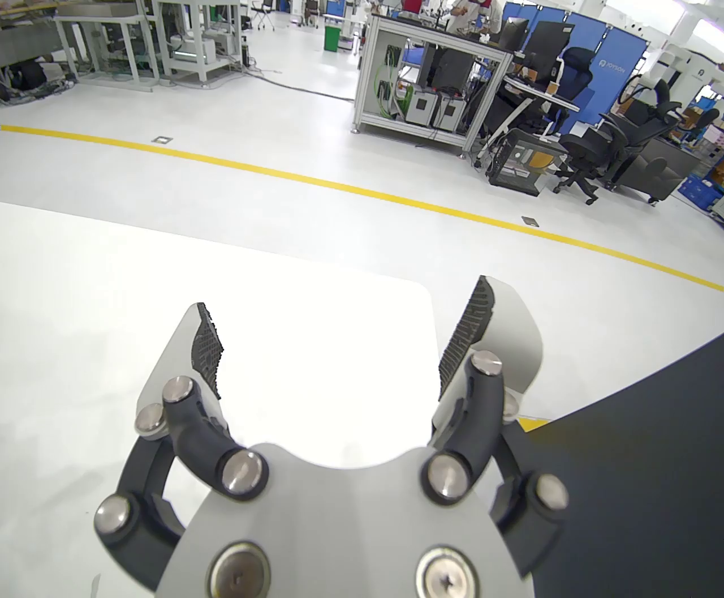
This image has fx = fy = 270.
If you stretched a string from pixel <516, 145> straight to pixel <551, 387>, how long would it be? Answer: Somewhere around 201.6 cm.
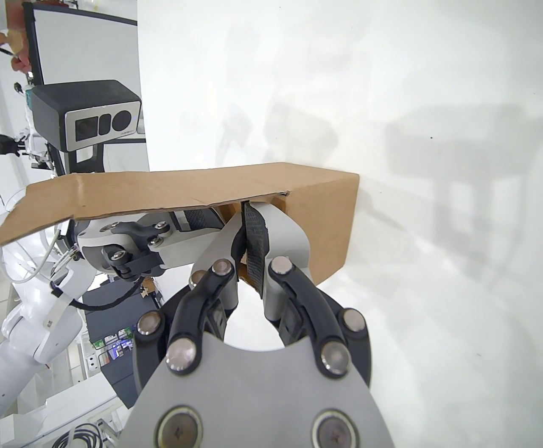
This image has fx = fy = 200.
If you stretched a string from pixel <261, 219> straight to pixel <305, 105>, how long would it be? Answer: Somewhere around 12.8 cm.
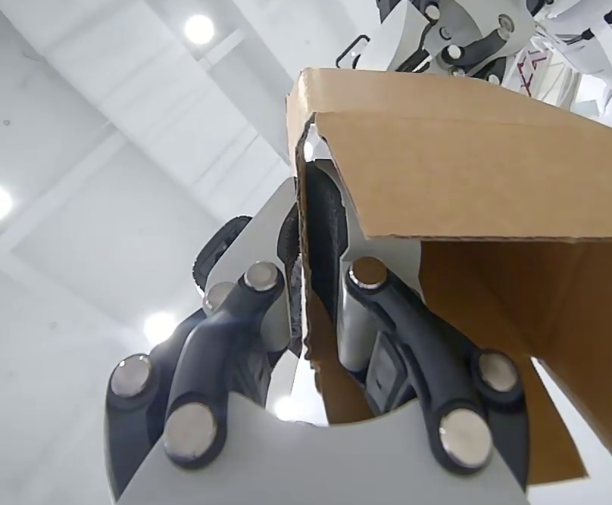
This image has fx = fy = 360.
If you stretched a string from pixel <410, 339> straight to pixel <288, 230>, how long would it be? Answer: Somewhere around 5.0 cm.
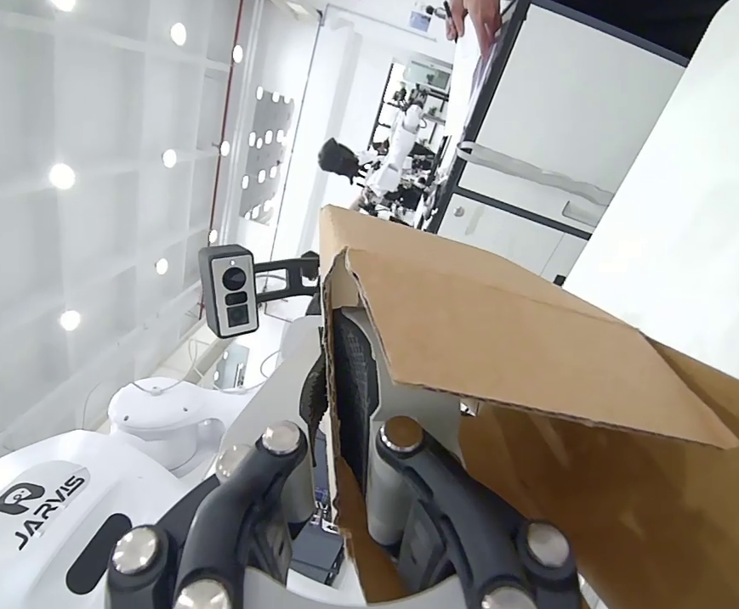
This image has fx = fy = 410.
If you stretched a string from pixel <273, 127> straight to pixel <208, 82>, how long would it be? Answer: Somewhere around 117.4 cm.
